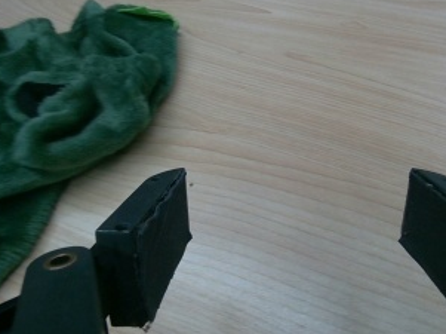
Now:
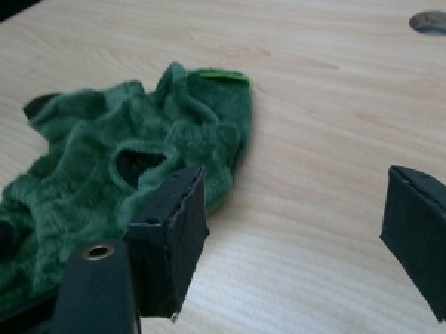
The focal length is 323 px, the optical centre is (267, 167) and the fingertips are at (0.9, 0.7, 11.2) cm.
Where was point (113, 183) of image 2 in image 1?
[10, 118]
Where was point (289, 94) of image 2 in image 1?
[218, 36]
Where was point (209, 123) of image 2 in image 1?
[125, 56]
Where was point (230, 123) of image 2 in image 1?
[149, 55]
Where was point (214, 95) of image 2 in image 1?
[132, 30]
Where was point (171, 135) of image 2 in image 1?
[81, 68]
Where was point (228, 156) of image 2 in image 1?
[145, 84]
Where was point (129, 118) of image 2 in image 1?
[35, 56]
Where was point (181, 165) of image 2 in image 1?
[90, 93]
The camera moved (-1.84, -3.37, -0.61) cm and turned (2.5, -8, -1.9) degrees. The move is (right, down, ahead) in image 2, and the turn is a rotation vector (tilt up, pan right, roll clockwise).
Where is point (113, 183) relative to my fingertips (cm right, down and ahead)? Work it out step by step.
Match in image 1: (10, 118)
Lens distortion: small
Corrected for the turn = (10, 118) rotated by (-2.5, 8, 1.9) degrees = (79, 129)
Disparity in y = 129 - 183 = -54 px
Pixels from centre = 129 - 167 = -38 px
Depth = (focal length · move down - pixels from centre · move ahead) / disparity = (323 · (-3.37) - (-38) · (-0.61)) / (-54) = (-1088.51 - 23.18) / (-54) = -1111.69 / (-54) = 20.6 cm
Right of the camera = (x - centre x) · depth / focal length = (113 - 267) · 20.6 / 323 = -9.8 cm
Down from the camera = (y - centre y) · depth / focal length = (183 - 167) · 20.6 / 323 = 1.0 cm
Offset = (right, down, depth) - fingertips = (-9.8, 1.0, 20.6) - (0.9, 0.7, 11.2) = (-10.7, 0.3, 9.4) cm
If I closed now, would that point be between the fingertips? no
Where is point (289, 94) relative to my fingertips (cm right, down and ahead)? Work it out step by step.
Match in image 1: (218, 36)
Lens distortion: small
Corrected for the turn = (218, 36) rotated by (-2.5, 8, 1.9) degrees = (268, 53)
Disparity in y = 53 - 94 = -41 px
Pixels from centre = 53 - 167 = -114 px
Depth = (focal length · move down - pixels from centre · move ahead) / disparity = (323 · (-3.37) - (-114) · (-0.61)) / (-41) = (-1088.51 - 69.54) / (-41) = -1158.05 / (-41) = 28.2 cm
Right of the camera = (x - centre x) · depth / focal length = (289 - 267) · 28.2 / 323 = 1.9 cm
Down from the camera = (y - centre y) · depth / focal length = (94 - 167) · 28.2 / 323 = -6.4 cm
Offset = (right, down, depth) - fingertips = (1.9, -6.4, 28.2) - (0.9, 0.7, 11.2) = (1.0, -7.1, 17.0) cm
If I closed now, would that point be between the fingertips? no
